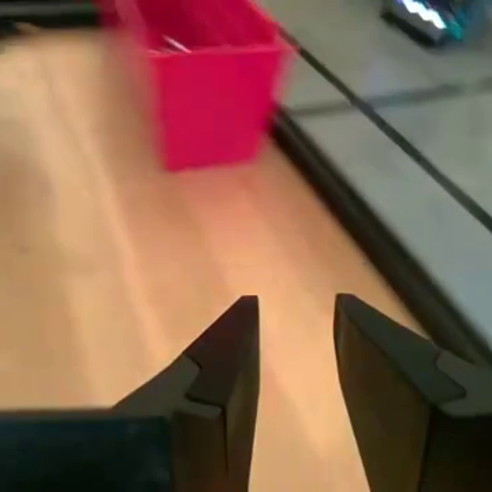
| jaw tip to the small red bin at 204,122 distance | 24.2cm |
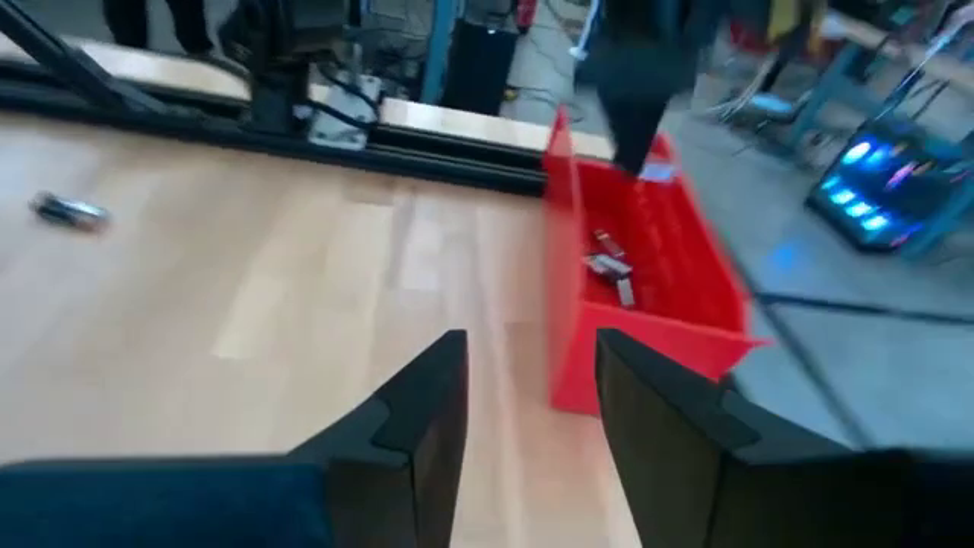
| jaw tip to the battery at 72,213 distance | 39.3cm |
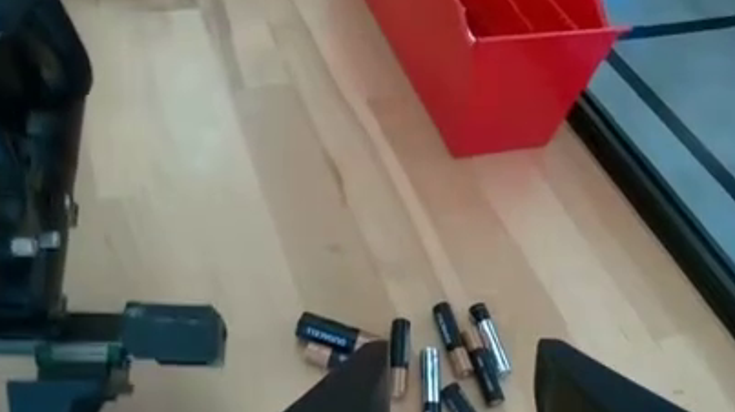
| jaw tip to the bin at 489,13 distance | 43.8cm |
